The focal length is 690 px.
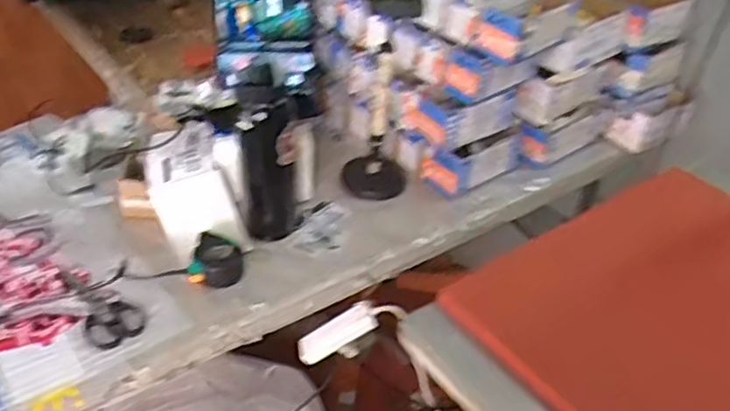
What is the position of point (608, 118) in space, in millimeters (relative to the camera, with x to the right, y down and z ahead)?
(435, -155, 1231)

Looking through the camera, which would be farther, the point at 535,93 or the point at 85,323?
the point at 535,93

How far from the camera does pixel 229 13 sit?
3.639 feet

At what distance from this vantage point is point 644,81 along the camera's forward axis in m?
1.17

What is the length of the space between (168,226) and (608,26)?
0.77m

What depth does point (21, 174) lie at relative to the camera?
3.539ft

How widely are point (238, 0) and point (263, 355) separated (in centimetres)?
64.2

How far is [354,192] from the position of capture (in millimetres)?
1110

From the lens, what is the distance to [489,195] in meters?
1.12

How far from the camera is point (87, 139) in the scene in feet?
3.76

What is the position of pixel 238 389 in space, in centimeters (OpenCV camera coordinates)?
(-23.4, 34.0, 127.4)

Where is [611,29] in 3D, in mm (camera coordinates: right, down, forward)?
(406, -290, 1136)

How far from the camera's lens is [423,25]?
104.7 cm

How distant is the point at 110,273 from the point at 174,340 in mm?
168

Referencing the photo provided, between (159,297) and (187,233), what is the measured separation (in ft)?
0.43

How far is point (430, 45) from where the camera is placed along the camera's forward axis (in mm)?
1056

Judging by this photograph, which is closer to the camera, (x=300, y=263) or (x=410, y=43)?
(x=300, y=263)

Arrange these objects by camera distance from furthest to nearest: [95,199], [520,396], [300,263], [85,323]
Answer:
[95,199], [300,263], [85,323], [520,396]

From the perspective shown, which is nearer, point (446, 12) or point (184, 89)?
point (446, 12)

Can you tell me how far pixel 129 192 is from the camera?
3.326 feet

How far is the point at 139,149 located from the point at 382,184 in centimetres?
39.0

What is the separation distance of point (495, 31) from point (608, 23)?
0.29 meters

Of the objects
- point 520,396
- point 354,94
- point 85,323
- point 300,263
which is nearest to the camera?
point 520,396
